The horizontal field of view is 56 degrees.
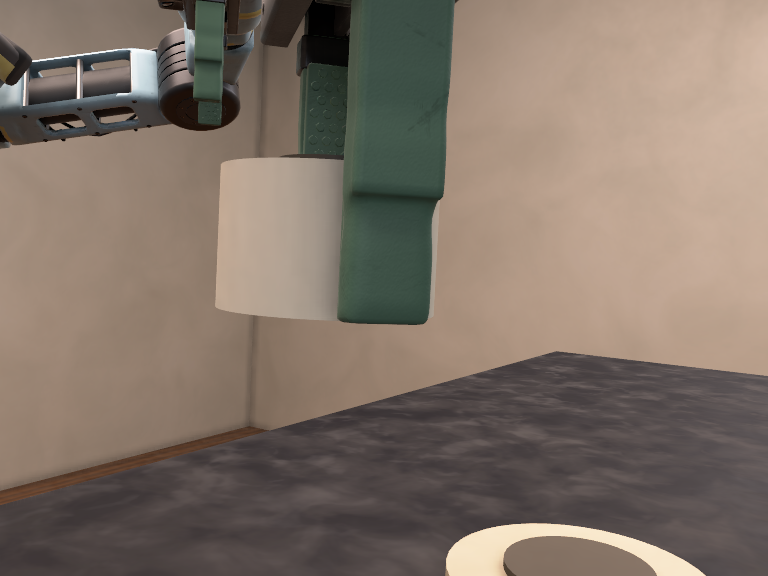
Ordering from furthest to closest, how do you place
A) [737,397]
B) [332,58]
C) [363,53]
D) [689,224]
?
[689,224], [737,397], [332,58], [363,53]

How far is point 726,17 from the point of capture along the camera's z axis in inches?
94.66

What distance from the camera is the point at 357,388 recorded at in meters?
3.231

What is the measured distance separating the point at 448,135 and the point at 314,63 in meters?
2.806

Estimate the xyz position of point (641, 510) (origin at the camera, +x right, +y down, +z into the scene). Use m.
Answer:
(0.165, 0.143, 0.466)

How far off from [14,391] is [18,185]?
0.719 m

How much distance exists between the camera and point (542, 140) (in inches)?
108.32

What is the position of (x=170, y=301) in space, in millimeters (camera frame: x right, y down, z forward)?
(-915, 58, 3111)

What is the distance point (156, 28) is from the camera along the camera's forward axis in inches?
116.29

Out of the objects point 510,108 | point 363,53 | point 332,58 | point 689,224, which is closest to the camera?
point 363,53

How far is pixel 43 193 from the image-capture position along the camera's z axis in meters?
2.589

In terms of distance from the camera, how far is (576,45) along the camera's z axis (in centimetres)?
267.5

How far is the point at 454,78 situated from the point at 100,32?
4.513 feet

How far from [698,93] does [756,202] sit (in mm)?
417

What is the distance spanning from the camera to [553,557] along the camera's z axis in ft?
0.885

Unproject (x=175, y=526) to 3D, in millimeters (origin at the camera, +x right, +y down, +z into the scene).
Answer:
(-116, 133, 404)

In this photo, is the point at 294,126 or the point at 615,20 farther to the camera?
the point at 294,126

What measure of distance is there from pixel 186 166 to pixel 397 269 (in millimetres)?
3136

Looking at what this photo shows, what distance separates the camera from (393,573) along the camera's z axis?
1.175 ft

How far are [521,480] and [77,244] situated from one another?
2546mm

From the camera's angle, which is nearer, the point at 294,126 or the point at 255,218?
the point at 255,218

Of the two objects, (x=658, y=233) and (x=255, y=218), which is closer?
(x=255, y=218)

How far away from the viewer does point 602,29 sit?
8.605 feet
